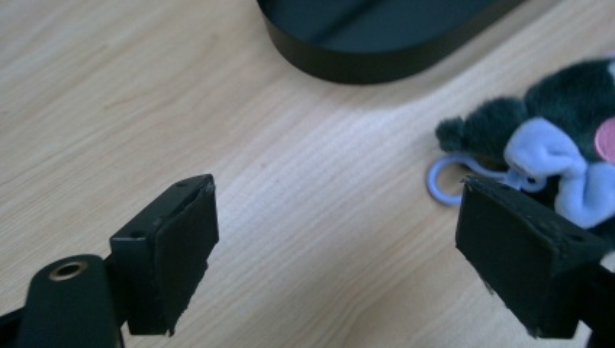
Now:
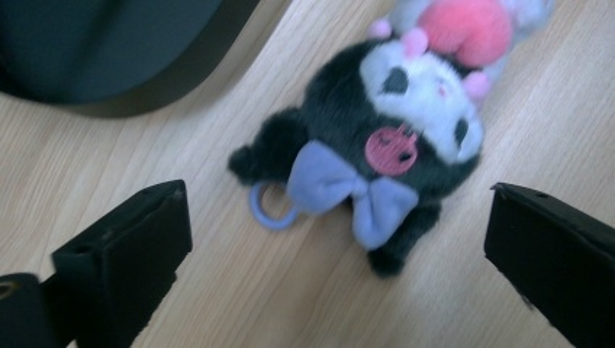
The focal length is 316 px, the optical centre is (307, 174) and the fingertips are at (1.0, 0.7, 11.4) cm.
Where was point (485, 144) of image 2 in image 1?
out of view
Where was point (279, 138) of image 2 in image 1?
[499, 114]
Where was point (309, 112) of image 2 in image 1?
[542, 95]
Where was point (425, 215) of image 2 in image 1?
out of view
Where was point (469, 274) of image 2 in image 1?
out of view
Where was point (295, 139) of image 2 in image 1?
[514, 118]
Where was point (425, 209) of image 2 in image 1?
out of view
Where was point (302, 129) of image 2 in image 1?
[527, 109]
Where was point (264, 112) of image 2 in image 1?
[461, 110]
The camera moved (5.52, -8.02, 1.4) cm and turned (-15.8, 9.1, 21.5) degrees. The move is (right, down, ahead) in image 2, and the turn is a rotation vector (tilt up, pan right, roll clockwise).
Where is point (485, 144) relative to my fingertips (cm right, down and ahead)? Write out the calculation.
In image 1: out of view, so can't triangulate
Depth ≈ 15.3 cm
Right of the camera = (x − centre x) × depth / focal length = (485 − 307) × 15.3 / 316 = 8.6 cm
Down from the camera = (y − centre y) × depth / focal length = (144 − 174) × 15.3 / 316 = -1.5 cm
From the fingertips = (right, down, depth) − fingertips = (8.6, -1.5, 15.3) − (1.0, 0.7, 11.4) = (7.6, -2.2, 3.9) cm
Between the fingers? no
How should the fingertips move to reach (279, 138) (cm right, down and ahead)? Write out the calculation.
In image 1: (499, 114)
Lens distortion: small
Corrected for the turn = (499, 114) rotated by (15.8, -9.1, -21.5) degrees = (403, -37)
Parallax in y = -37 − 138 = -175 px
Pixels from centre = -37 − 174 = -211 px
Depth = (focal length × move down − pixels from centre × move ahead) / parallax = (316 × (-8.02) − (-211) × 1.4) / (-175) = (-2534.32 − (-295.4)) / (-175) = -2238.92 / (-175) = 12.8 cm
Right of the camera = (x − centre x) × depth / focal length = (279 − 307) × 12.8 / 316 = -1.1 cm
Down from the camera = (y − centre y) × depth / focal length = (138 − 174) × 12.8 / 316 = -1.5 cm
From the fingertips = (right, down, depth) − fingertips = (-1.1, -1.5, 12.8) − (1.0, 0.7, 11.4) = (-2.1, -2.2, 1.4) cm
Between the fingers? no
